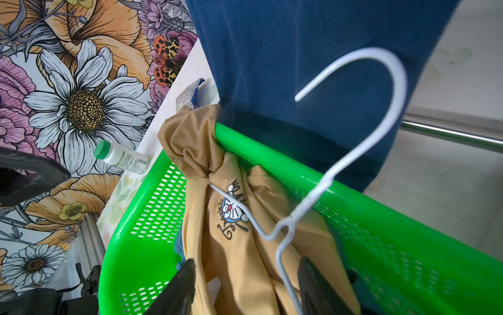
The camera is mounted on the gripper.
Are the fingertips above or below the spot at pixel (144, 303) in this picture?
above
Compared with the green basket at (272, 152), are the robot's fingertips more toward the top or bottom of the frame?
bottom
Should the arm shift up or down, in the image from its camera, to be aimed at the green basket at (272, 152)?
up
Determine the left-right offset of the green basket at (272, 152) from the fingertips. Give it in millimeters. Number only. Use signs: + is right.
22
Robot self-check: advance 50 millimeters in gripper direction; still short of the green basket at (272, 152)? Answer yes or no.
yes
